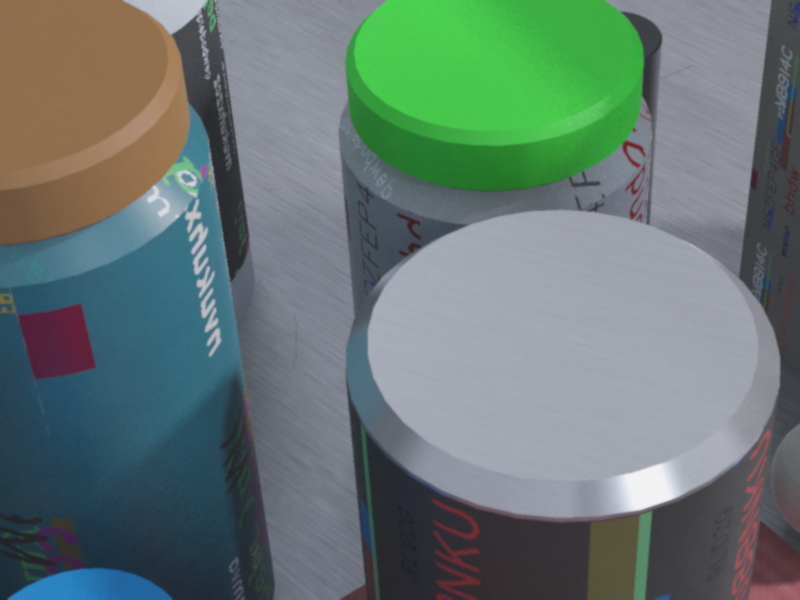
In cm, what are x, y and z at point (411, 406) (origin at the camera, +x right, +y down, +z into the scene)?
(0.2, 1.7, 28.3)

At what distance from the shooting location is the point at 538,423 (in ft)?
0.916

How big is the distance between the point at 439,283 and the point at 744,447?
0.061 meters

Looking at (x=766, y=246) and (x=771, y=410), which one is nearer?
(x=771, y=410)

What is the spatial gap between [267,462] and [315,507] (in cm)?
1.9

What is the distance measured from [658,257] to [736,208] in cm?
18.7

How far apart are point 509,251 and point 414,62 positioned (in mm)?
58

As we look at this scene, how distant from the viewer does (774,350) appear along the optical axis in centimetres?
29.3

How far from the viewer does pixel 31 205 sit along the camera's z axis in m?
0.275

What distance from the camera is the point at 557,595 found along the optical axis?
28.3 cm

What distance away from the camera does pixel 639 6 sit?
564mm

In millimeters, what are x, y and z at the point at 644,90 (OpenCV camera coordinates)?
(59, -51, 421)

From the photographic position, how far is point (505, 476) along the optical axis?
27.2 centimetres

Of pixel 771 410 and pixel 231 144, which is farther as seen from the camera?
pixel 231 144

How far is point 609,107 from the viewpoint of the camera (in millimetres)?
338

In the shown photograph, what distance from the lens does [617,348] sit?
29.1cm

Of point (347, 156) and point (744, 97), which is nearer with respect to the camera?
point (347, 156)

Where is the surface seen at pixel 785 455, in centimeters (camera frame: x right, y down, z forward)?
(8.6, 3.5, 38.7)

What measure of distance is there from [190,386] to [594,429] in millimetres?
79

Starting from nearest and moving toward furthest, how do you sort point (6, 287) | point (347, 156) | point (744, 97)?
point (6, 287) → point (347, 156) → point (744, 97)

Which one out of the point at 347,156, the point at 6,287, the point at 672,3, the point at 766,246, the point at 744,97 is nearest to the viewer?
the point at 6,287

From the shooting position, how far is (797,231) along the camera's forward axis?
415 mm

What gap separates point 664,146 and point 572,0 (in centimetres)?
15.3
